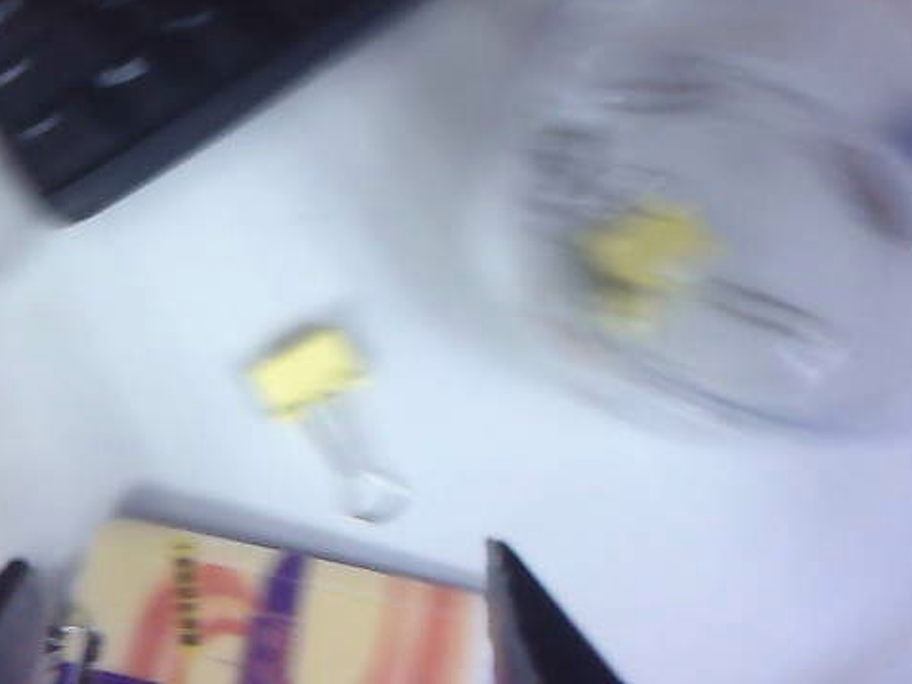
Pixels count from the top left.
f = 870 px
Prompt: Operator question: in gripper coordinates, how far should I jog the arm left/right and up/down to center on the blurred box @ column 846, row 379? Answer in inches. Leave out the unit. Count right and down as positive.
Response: [+5.1, +2.2]

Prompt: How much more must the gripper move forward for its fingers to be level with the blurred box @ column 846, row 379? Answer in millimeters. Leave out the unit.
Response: 104

